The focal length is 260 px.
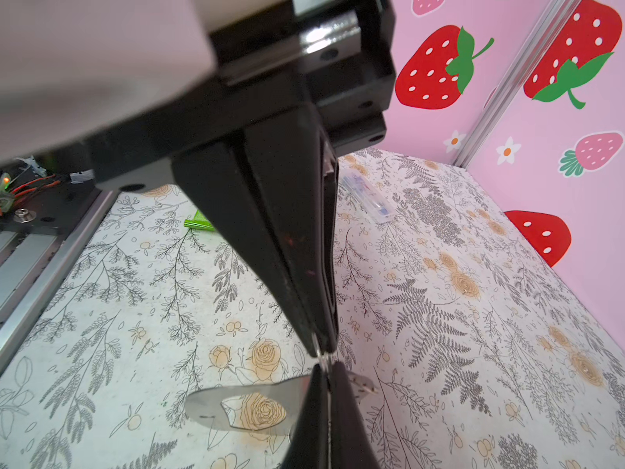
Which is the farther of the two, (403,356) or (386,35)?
(403,356)

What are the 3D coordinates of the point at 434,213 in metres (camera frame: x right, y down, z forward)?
(0.236, -0.037, 0.492)

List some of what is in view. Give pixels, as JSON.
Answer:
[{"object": "aluminium rail", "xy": [9, 260]}]

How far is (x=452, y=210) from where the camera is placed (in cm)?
52.4

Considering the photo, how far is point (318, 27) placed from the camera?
7.3cm

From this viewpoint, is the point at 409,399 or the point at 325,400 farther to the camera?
the point at 409,399

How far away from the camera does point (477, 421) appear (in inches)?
9.86

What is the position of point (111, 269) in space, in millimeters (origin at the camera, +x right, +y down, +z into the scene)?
(-195, 32, 272)

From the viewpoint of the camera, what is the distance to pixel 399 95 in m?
0.62

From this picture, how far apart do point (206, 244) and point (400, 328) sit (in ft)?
0.80

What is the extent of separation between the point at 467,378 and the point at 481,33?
0.65m

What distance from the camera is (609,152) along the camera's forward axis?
1.399 feet

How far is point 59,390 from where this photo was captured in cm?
20.3

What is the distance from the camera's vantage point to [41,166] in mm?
309

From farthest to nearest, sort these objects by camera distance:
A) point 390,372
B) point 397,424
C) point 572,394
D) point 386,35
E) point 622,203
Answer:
point 622,203 > point 572,394 > point 390,372 > point 397,424 > point 386,35

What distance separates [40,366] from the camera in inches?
8.26

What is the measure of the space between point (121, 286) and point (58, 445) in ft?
0.37

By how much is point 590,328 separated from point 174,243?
0.61m
